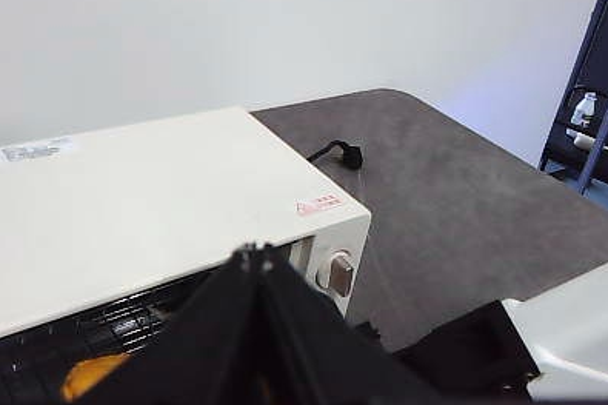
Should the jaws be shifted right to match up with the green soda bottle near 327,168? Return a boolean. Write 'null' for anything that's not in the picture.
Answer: null
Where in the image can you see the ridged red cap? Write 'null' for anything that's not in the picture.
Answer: null
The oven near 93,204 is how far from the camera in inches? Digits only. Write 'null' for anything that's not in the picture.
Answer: 20.6
